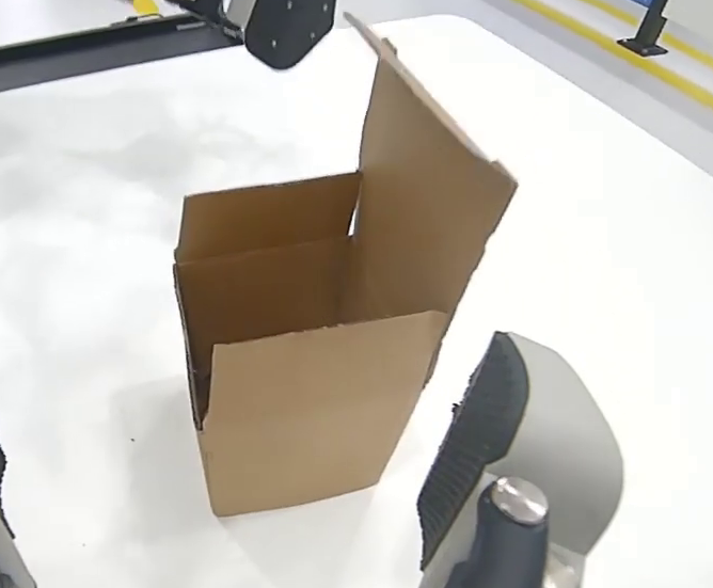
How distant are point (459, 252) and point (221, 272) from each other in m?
0.11

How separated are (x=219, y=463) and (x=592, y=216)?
330 mm

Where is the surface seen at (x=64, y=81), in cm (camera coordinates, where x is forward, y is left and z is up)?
(46.5, 28.5, 20.6)

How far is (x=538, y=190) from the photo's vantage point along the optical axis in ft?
1.37

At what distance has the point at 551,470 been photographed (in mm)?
84

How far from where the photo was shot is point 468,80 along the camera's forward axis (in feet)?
1.72

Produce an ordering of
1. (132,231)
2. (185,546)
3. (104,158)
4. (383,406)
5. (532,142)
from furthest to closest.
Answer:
(532,142) → (104,158) → (132,231) → (185,546) → (383,406)

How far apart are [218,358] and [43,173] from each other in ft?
1.08

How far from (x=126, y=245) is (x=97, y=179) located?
0.08 m

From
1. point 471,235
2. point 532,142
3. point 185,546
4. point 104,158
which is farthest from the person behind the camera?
point 532,142

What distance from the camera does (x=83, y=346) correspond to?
10.61 inches

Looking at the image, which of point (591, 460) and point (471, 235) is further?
point (471, 235)

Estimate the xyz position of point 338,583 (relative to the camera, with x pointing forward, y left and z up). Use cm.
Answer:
(21.4, 0.8, -12.4)

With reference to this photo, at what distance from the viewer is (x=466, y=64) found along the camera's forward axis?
1.794ft

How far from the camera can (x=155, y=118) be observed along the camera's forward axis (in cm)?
43.3

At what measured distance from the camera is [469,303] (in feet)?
1.09

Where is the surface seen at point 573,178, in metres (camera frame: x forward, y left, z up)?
(0.432, -0.159, 0.082)

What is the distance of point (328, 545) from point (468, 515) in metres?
0.17

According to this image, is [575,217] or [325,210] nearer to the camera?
[325,210]

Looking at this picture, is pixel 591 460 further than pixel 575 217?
No

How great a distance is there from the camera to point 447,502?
9.3cm

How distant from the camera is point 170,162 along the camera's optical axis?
0.39 m

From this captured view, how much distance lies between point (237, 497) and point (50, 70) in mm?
1014
